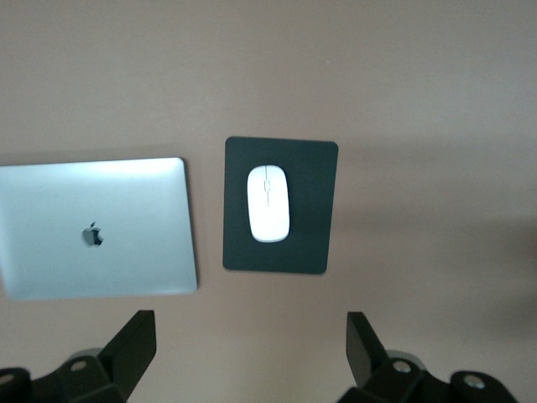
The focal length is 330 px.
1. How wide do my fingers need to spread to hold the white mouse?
About 0.056 metres.
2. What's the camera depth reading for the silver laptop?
About 0.490 metres.
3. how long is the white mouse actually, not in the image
About 0.110 metres.
